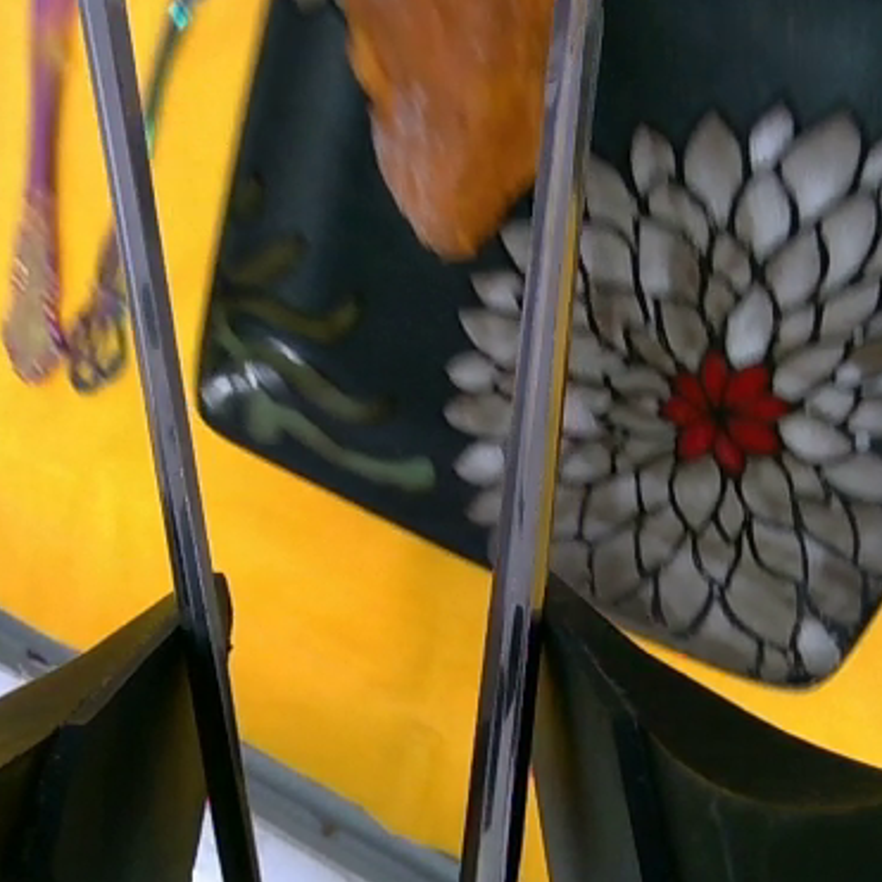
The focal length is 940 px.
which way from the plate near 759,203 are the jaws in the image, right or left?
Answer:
left
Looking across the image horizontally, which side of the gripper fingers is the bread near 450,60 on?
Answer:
right
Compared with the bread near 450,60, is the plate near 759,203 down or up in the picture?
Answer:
down
